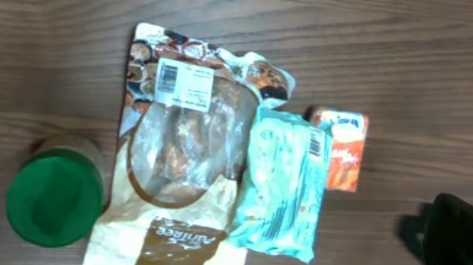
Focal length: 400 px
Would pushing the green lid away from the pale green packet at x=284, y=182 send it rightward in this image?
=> No.
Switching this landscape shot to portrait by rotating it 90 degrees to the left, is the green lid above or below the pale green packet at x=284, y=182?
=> Below.
